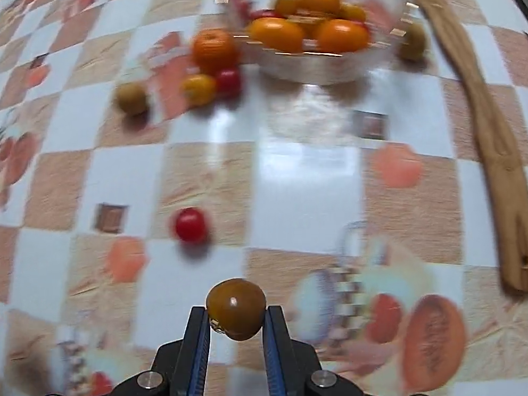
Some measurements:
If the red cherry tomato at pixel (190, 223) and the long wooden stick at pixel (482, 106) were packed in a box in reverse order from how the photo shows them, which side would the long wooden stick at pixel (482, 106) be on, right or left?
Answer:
Left
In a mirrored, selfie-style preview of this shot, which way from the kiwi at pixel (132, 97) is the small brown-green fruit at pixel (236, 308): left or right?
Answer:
Left
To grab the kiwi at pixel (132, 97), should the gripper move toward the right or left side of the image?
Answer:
Left
